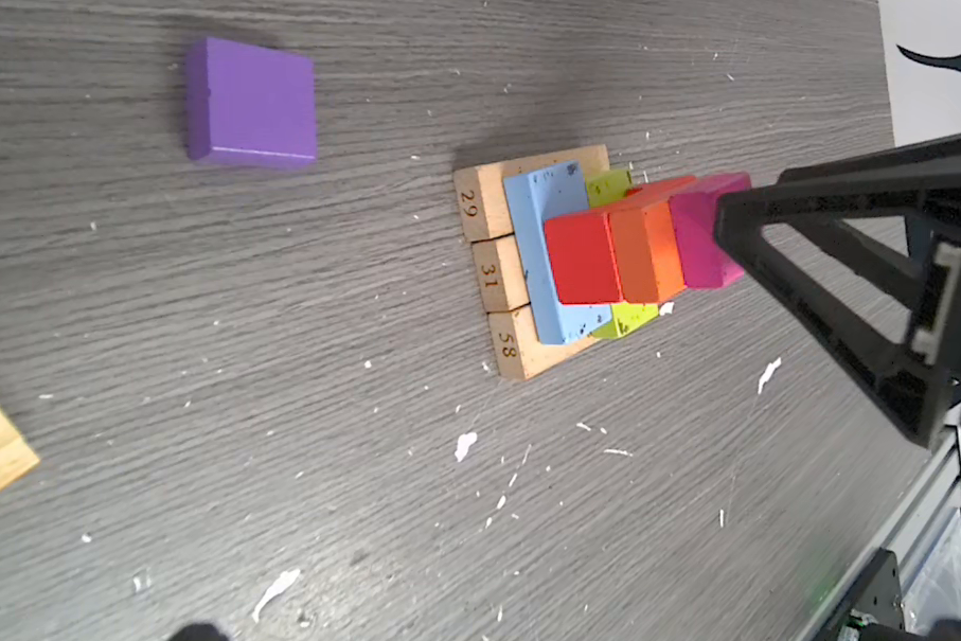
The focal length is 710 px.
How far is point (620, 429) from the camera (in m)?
0.32
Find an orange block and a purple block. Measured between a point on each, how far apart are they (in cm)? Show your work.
Orange block: at (642, 228), depth ≈ 22.5 cm
Purple block: at (247, 83), depth ≈ 19.3 cm
Offset in the image plane ≈ 11.7 cm
Depth offset = 22.5 - 19.3 = 3.2 cm
Total distance = √(offset in the image plane² + depth offset²) = √(11.7² + 3.2²) = 12.1 cm
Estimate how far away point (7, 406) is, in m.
0.16
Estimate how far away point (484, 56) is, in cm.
27.7
